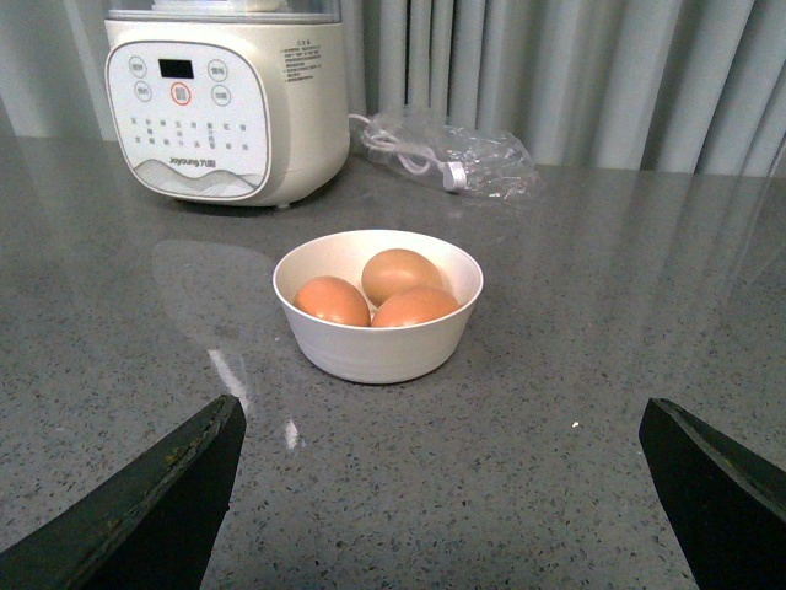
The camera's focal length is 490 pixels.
required jaw opening for the white bowl: 97mm.
the white bowl distance from viewpoint: 246mm.
